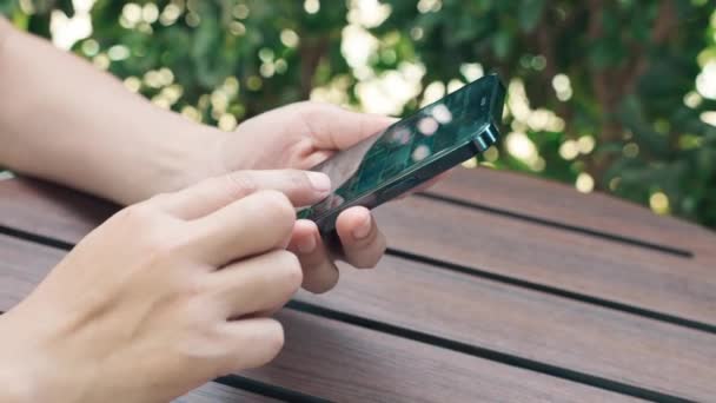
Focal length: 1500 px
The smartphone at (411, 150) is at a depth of 0.779 metres.
